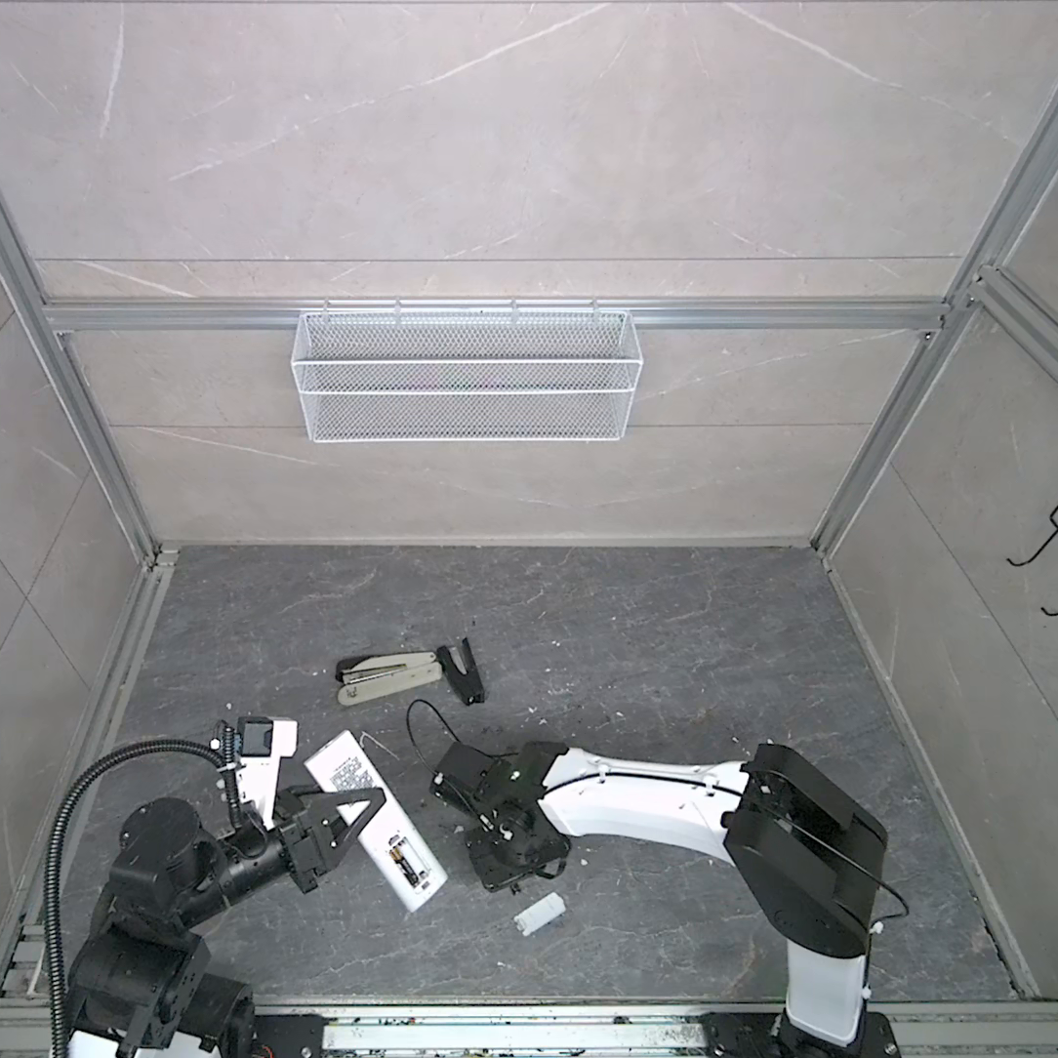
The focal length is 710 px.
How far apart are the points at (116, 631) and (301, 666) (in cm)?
35.2
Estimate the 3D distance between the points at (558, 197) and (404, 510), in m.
0.53
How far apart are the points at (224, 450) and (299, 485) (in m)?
0.13
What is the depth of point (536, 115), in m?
0.77
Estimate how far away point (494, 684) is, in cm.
105.1
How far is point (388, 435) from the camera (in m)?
0.96
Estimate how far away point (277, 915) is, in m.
0.85
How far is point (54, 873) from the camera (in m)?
0.51
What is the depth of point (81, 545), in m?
1.07
